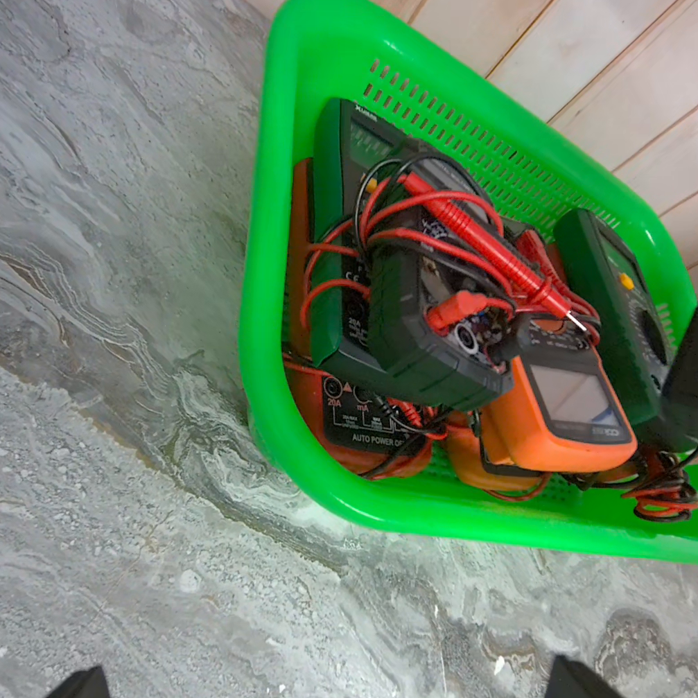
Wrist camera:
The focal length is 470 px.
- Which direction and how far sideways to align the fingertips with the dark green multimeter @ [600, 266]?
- Right: 18.1 cm.
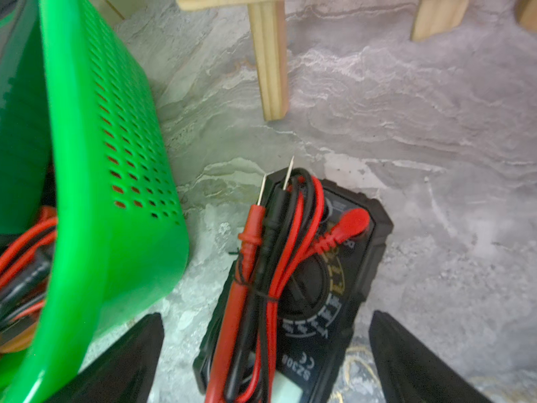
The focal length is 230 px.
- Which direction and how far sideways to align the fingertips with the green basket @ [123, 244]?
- Left: 6.4 cm.
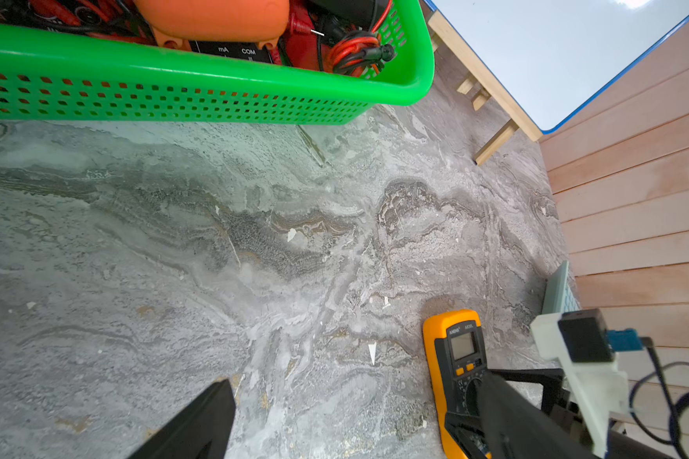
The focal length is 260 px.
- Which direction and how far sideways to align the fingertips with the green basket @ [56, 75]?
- Left: 11.8 cm.
